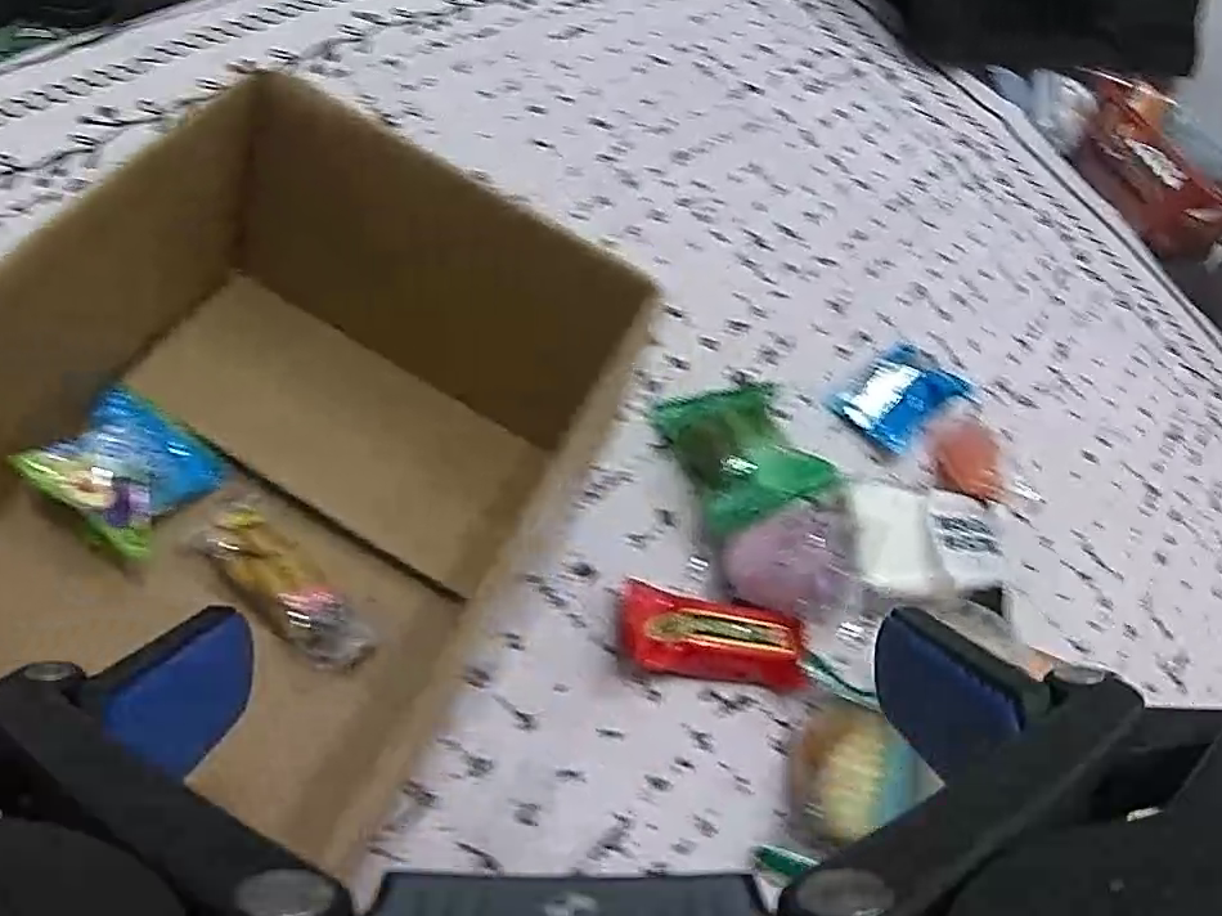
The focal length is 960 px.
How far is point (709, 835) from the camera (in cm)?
27.3
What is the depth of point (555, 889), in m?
0.061
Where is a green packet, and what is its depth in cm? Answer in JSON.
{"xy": [738, 457], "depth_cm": 34.0}
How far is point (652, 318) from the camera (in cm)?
26.5
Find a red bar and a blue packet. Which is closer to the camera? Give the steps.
Red bar: at (713, 631), depth ≈ 30.1 cm
Blue packet: at (899, 399), depth ≈ 40.1 cm
Comparison: 30.1 < 40.1
Closer: red bar
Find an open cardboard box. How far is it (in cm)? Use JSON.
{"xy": [372, 200], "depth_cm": 29.6}
